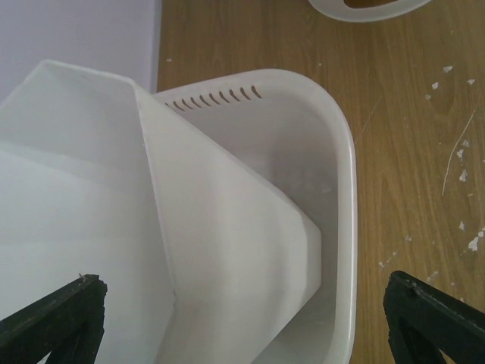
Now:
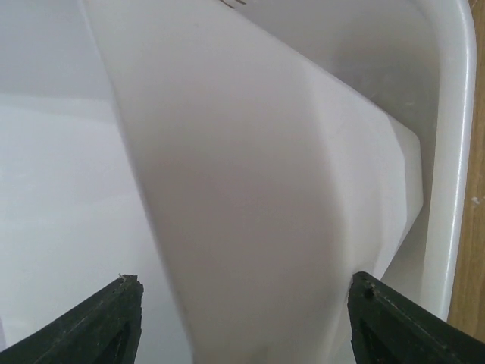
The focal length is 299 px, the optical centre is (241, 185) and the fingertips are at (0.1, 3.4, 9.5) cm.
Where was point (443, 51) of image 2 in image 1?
[337, 151]
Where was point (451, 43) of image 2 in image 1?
[341, 143]
